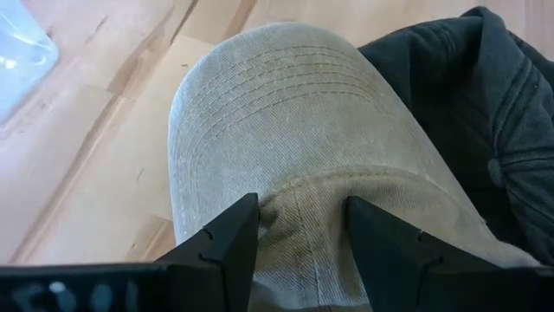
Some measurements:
i need the depth for pixel [364, 171]
I need it in millimetres. No need to be exact. Just the number.
105
What's the camera depth reading for pixel [23, 167], in millimetres? No need to be exact. Just the number.
172
Of the two, pixel [228, 267] and pixel [470, 33], which one is farther back?
pixel [470, 33]
What depth would a depth sensor at the camera report for pixel [41, 76], in millimetres? No need to be exact. Just the number.
196
Please identify which of pixel [54, 230] and pixel [429, 179] is nearest the camera.
pixel [429, 179]
Tell me how far it is between pixel [228, 267] and pixel [23, 167]. I need it in millimetres. No need to be exact. Just the number.
186
Estimate the real-world distance between pixel [470, 33] and pixel [429, 179]. I need it in millimetres. No need to be exact. Just the number.
131
